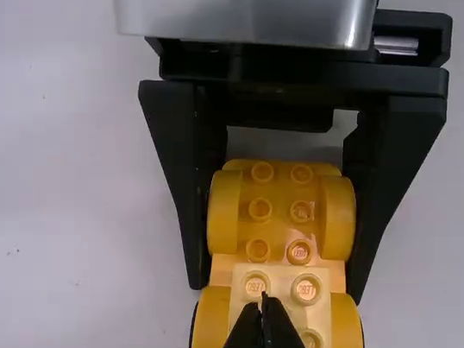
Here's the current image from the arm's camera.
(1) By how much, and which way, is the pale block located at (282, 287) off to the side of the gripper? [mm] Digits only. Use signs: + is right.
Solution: 7
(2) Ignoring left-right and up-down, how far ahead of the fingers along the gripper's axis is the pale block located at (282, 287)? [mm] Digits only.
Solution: 16
